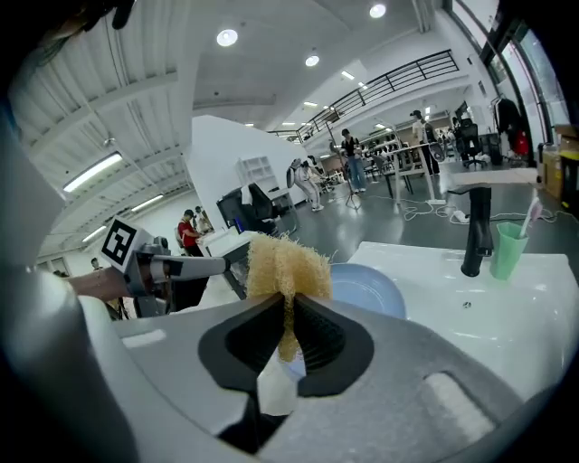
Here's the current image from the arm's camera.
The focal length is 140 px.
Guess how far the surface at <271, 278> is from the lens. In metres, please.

0.110 m

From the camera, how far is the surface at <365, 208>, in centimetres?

205.5 cm

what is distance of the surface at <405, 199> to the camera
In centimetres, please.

164.3 cm

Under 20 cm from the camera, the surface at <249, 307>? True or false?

true

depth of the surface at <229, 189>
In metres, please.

2.801 m

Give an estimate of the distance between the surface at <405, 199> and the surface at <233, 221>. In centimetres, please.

231.3 cm

